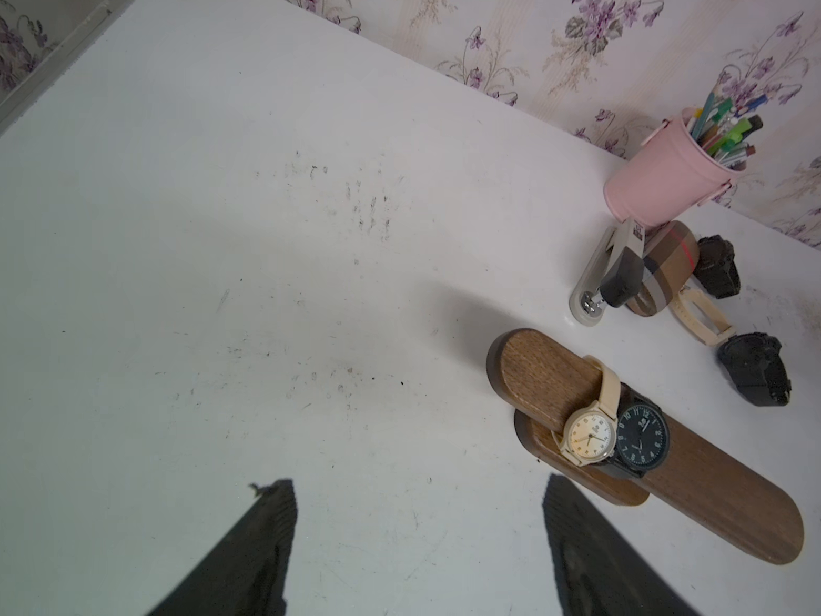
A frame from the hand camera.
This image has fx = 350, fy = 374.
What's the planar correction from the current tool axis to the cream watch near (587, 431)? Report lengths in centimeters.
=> 10.5 cm to the right / 8.5 cm down
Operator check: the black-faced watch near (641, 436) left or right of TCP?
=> right
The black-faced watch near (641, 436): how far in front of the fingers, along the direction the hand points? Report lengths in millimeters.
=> 106 mm
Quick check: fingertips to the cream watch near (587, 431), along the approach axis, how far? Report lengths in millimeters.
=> 102 mm
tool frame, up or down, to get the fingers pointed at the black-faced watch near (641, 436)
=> down
